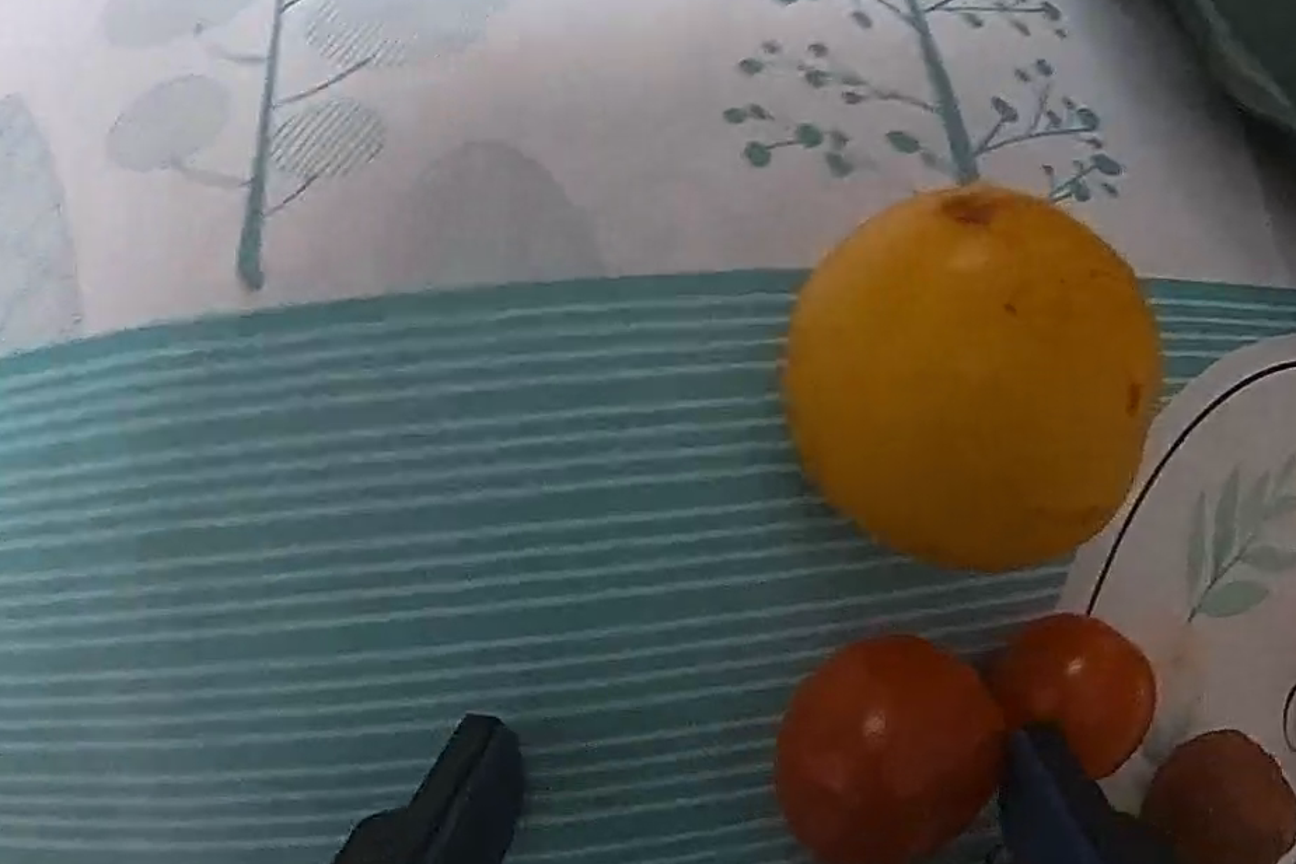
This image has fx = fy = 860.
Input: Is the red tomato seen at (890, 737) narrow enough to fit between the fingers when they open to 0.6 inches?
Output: No.
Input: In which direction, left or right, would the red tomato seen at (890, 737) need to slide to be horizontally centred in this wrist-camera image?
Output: Left.
